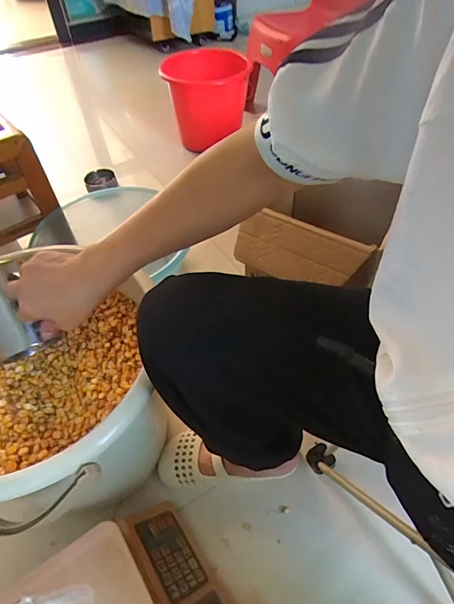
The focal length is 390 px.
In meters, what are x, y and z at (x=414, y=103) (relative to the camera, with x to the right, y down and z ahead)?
(0.122, -0.130, 0.252)

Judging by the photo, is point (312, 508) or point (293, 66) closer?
point (293, 66)

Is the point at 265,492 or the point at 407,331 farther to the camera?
the point at 265,492

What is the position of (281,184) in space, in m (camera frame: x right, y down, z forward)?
(0.052, -0.112, 0.368)

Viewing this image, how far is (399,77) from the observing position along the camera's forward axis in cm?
24.2

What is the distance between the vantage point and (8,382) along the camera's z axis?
0.510 metres

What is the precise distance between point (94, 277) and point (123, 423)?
15.7 centimetres

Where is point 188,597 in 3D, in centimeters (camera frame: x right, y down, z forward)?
(-5.1, 39.1, 51.0)

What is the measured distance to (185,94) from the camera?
1.082 m

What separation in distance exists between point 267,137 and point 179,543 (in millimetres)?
559

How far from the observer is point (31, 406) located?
482 mm

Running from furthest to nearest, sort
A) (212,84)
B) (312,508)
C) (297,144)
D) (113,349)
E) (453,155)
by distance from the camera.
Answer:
(212,84) → (312,508) → (113,349) → (297,144) → (453,155)

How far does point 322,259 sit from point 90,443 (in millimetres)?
380

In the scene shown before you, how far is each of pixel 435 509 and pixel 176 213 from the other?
370 millimetres

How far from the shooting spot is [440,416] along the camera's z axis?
0.271m

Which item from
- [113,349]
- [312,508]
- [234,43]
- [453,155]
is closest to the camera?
[453,155]

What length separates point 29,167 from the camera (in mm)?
866

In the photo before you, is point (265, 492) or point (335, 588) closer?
point (335, 588)

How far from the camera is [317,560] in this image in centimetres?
58.9

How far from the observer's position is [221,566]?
1.899ft

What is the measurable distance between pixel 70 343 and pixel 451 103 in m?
0.525

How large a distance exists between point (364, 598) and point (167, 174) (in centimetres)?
166.2

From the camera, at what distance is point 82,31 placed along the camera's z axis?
7.303 ft
